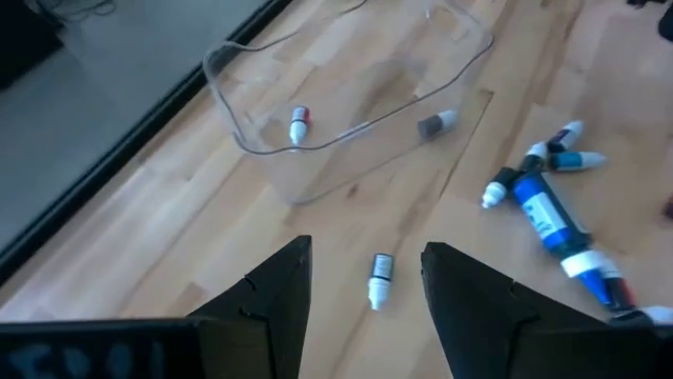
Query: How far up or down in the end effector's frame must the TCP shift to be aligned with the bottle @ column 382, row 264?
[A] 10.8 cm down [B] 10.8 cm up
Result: [A] 10.8 cm down
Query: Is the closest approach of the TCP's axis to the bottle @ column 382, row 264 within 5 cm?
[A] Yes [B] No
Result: [B] No
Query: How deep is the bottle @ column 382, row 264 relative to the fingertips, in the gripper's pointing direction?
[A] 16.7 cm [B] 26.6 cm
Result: [A] 16.7 cm
